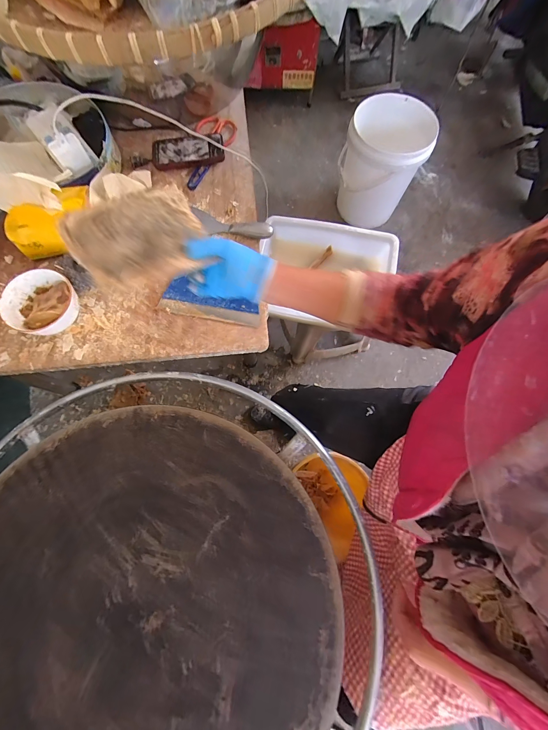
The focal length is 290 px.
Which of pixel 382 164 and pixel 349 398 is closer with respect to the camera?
pixel 349 398

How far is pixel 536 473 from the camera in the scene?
17.2 cm

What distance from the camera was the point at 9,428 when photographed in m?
0.906

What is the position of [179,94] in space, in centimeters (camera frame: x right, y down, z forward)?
(-21.1, -60.6, 64.5)

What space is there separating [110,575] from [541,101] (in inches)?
73.44

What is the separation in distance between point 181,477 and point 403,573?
1.355ft

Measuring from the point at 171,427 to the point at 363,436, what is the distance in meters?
0.346

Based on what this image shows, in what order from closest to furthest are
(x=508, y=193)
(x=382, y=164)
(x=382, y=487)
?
(x=382, y=487) < (x=382, y=164) < (x=508, y=193)

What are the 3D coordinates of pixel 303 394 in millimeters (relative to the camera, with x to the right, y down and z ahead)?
(62, 62, 602)

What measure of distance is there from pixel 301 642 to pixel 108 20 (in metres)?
1.084

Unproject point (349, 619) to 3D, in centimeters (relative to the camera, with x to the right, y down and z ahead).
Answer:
(14.5, 48.9, 55.3)

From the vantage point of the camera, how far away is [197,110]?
2.242ft

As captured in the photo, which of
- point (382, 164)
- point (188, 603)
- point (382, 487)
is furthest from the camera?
point (382, 164)

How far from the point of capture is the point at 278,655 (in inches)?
15.43

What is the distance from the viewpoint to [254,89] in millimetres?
1436

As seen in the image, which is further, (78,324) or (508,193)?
(508,193)

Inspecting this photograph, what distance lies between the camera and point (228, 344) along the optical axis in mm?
530

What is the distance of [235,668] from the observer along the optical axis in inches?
15.17

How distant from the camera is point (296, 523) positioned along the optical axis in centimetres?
43.5

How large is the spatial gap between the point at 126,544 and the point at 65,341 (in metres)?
0.363

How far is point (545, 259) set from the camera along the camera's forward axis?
7.01 inches

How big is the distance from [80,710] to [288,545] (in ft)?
1.064

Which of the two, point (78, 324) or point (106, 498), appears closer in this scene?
point (106, 498)
